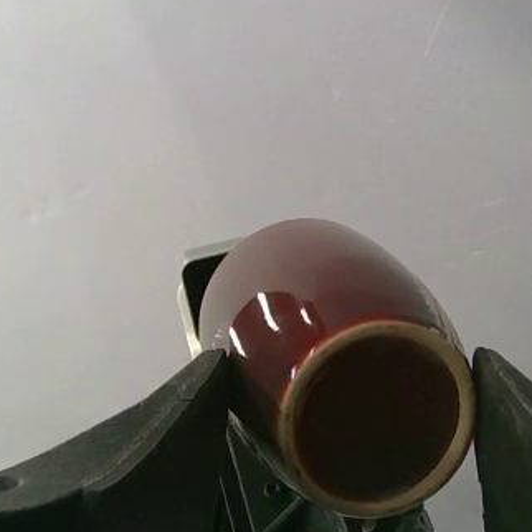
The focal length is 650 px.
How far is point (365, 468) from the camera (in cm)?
12.9
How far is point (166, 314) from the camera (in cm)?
78.3
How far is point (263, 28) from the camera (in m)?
0.696
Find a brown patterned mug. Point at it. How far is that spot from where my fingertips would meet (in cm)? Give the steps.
Where the fingertips would meet: pixel (353, 363), depth ≈ 14.9 cm
Brown patterned mug: pixel (356, 405), depth ≈ 12.7 cm
Ahead = object depth - fingertip depth = 12.7 - 14.9 = -2.2 cm
Right of the fingertips ≈ 0.1 cm
Down from the fingertips ≈ 0.5 cm
Straight-line distance = sqrt(ahead^2 + right^2 + down^2) = sqrt((-2.2)^2 + 0.1^2 + 0.5^2) = 2.3 cm
